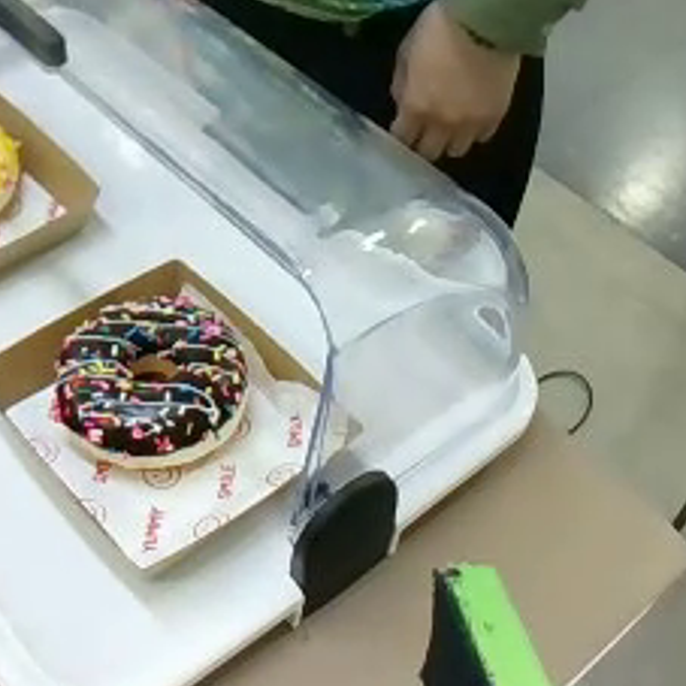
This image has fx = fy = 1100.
I'm curious how wide the donut located at x=149, y=394 is. Measure in cm. A rough figure will do.

approx. 9 cm

Which one's further back, the white tray located at x=89, y=639 or the shallow brown holder located at x=46, y=161?

the shallow brown holder

What distance is there between the white tray located at x=89, y=639 and the shallow brown holder located at x=46, y=161 (cm)? A rough figure will do.

approx. 29 cm

